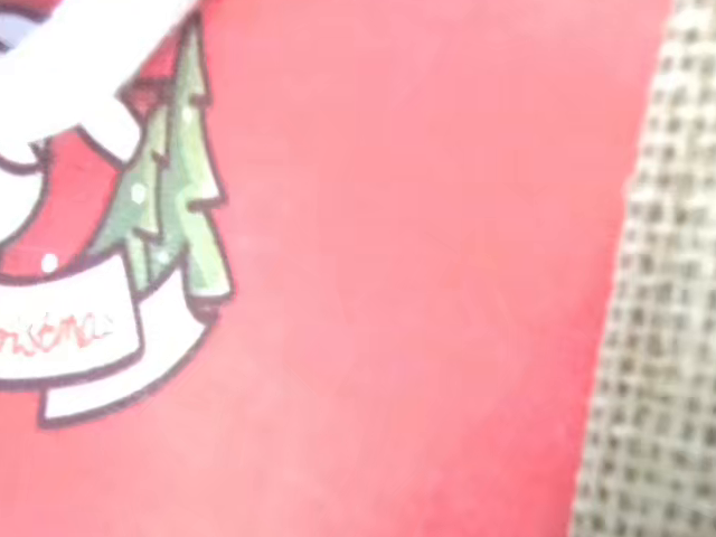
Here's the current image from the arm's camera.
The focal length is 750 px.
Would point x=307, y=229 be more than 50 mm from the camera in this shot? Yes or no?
yes
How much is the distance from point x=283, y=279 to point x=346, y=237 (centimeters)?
Close to 1.1 cm.
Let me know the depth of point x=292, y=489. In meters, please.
Roughly 0.103 m from the viewpoint.
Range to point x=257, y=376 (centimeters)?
10.4 cm.
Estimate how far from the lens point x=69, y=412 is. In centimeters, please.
That's 11.8 cm.
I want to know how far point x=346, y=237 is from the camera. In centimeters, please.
Looks like 9.7 cm.
